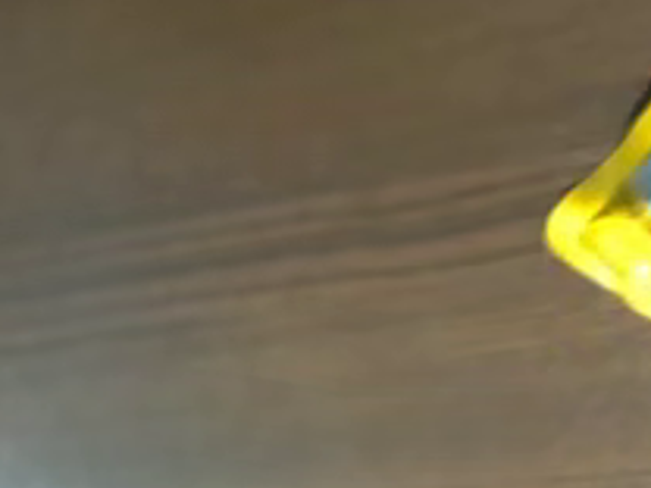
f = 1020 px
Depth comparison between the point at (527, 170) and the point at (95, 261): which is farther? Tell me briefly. the point at (95, 261)
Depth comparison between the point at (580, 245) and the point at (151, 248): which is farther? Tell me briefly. the point at (151, 248)
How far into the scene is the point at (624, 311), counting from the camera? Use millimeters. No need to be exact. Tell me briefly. Roughly 294 millimetres from the viewpoint.
